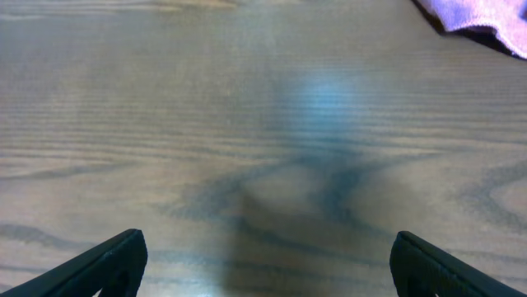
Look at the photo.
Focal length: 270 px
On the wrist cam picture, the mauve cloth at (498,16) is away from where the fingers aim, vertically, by 7 cm up.
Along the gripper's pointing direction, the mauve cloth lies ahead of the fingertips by 21 cm.
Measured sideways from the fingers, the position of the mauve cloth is 22 cm to the right.
